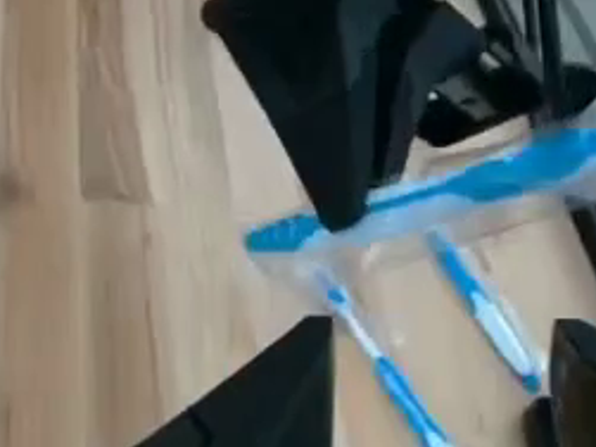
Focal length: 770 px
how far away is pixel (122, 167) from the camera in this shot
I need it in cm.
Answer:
Approx. 45.4 centimeters.
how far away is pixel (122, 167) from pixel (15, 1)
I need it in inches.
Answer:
Approx. 5.4 inches.
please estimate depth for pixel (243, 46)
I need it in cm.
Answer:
Approx. 22.8 centimeters.
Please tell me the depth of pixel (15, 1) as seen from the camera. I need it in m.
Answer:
Approx. 0.497 meters.
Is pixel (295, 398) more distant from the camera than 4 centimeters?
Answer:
Yep.
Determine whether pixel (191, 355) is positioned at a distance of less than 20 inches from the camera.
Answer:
Yep.
